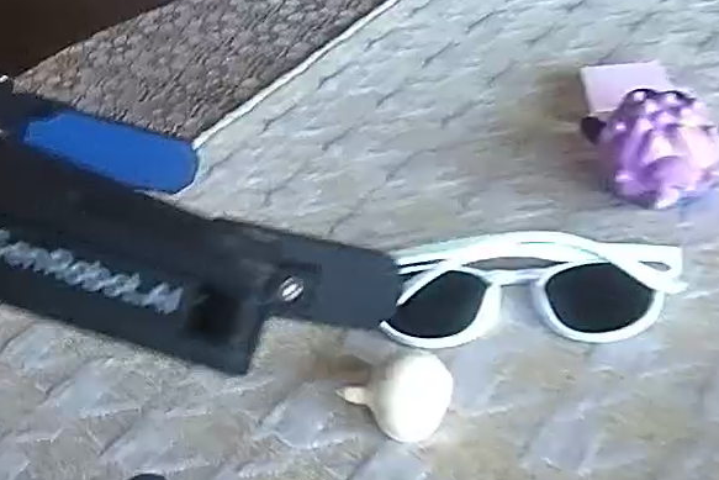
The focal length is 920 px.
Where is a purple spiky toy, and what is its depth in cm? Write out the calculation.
Location: (664, 157)
Edges: (605, 174), (709, 122)
Apparent span = √((709 − 605)² + (174 − 122)²) = 116 px
Real span ≈ 4.9 cm
Depth = focal length × real span / apparent span = 920 × 4.9 / 116 = 38.9 cm
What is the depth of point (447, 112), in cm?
46.1
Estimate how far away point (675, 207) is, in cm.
38.7
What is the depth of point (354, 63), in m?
0.508
